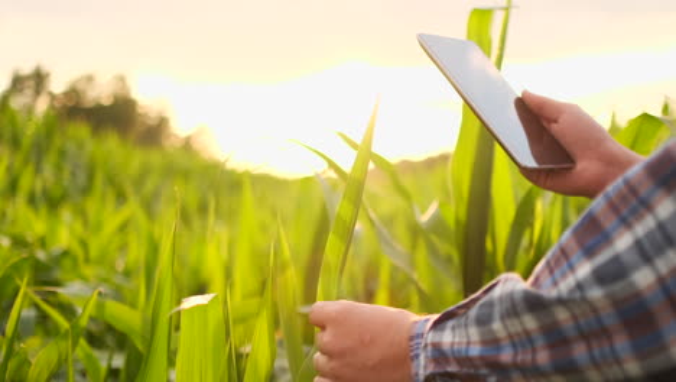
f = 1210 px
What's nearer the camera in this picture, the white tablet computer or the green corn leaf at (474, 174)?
white tablet computer

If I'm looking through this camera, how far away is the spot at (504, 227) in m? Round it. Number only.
1.7

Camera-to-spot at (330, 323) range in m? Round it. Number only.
1.2

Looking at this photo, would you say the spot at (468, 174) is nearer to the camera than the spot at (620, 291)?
no

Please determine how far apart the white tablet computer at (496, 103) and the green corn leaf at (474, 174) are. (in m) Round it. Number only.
0.3

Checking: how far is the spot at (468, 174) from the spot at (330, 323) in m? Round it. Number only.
0.4

